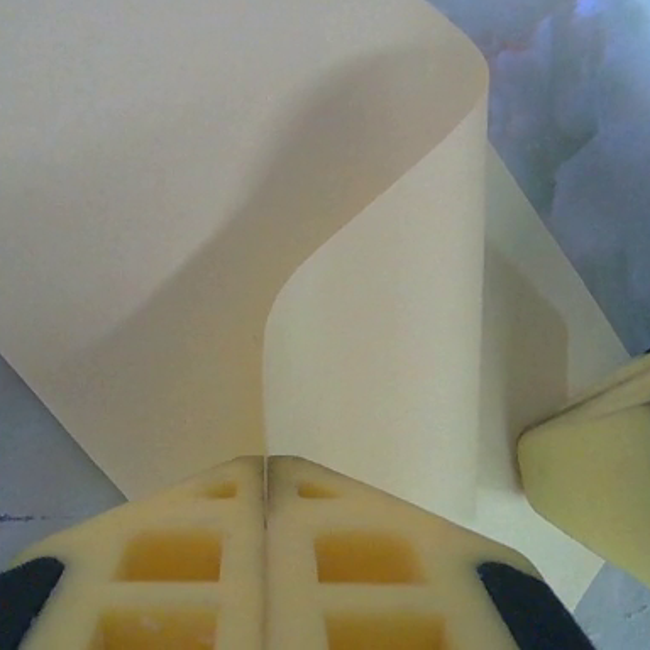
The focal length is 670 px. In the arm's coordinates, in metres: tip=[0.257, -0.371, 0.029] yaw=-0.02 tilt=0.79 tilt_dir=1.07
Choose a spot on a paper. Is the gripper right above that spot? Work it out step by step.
Paper: at (114, 73)
Going straight down, the gripper lands at: (229, 439)
Gap right in the picture ≈ -0.021 m
Gap up in the picture ≈ 0.059 m
Picture right, in the arm's axes = (cos(yaw), sin(yaw)) = (cos(-0.02), sin(-0.02)) = (1.000, -0.020)
Picture up, in the arm's axes = (-sin(yaw), cos(yaw)) = (0.020, 1.000)
Move = gap right × picture right + gap up × picture up = -0.021 × (1.000, -0.020) + 0.059 × (0.020, 1.000) = (-0.020, 0.059) m
Target = tip + move = (0.257, -0.371) + (-0.020, 0.059) = (0.237, -0.312) m
Distance to move = √((-0.020)² + 0.059²) = 0.062 m
Lined up (within 0.02 m)? 0.062 ≥ 0.02, so no
